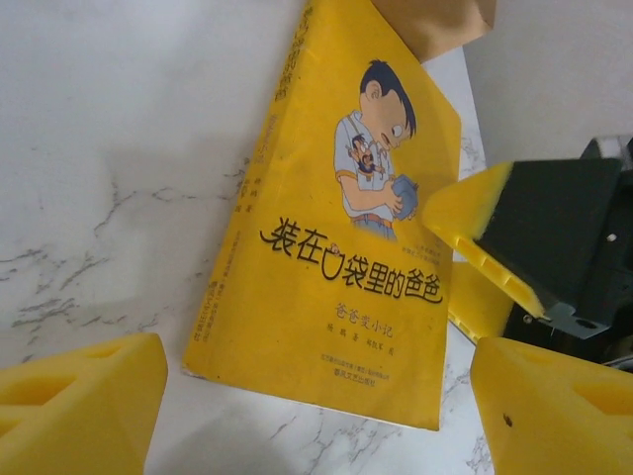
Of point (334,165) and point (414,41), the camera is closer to point (334,165).
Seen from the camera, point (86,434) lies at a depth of 65mm.
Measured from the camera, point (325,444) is 171mm away.
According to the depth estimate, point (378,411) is 176mm from the camera.
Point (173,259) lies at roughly 131mm from the camera.
